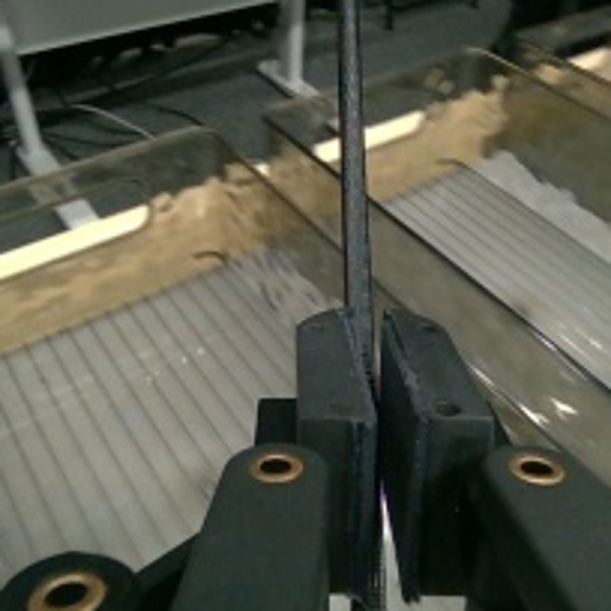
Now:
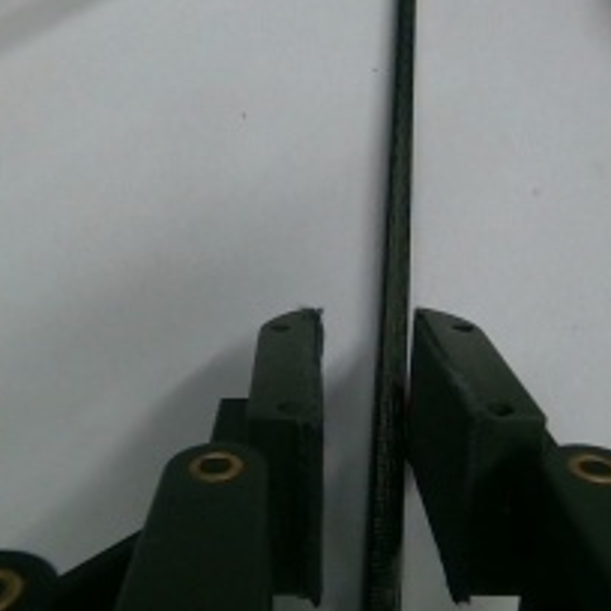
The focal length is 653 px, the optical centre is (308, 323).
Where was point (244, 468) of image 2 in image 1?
on the gripper
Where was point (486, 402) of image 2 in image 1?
on the gripper
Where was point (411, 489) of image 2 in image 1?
on the gripper
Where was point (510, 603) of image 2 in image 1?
on the gripper
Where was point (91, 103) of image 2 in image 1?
out of view
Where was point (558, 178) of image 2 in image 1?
out of view
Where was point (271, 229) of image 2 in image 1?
out of view
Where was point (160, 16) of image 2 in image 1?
out of view
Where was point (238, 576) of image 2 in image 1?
on the gripper
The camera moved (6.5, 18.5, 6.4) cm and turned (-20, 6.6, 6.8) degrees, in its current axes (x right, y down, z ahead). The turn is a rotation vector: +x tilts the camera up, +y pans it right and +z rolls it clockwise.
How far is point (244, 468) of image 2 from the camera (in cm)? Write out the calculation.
Same point in image 1: it moves with the camera, so can't triangulate
Depth ~ 6.9 cm
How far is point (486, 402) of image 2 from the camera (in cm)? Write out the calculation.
Same point in image 1: it moves with the camera, so can't triangulate
Depth ~ 7.5 cm
